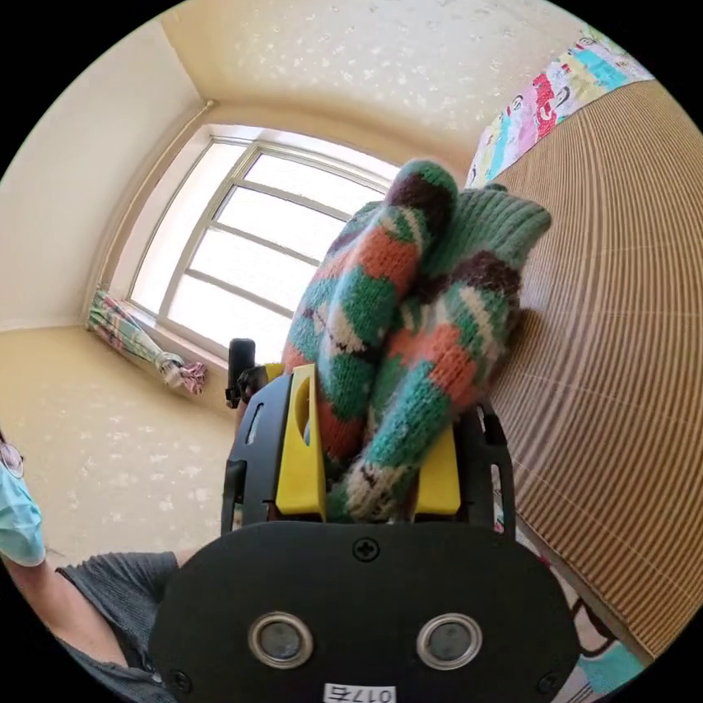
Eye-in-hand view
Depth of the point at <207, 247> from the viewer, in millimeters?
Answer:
It's 1483 mm away.
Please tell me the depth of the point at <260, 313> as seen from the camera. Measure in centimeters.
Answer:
Looks like 151 cm.
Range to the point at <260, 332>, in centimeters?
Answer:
151 cm, roughly.
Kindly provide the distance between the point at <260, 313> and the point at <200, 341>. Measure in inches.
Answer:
I'd say 20 in.
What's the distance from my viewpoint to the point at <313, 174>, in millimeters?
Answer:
Depth: 1452 mm.
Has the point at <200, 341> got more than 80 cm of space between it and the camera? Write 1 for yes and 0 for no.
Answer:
1
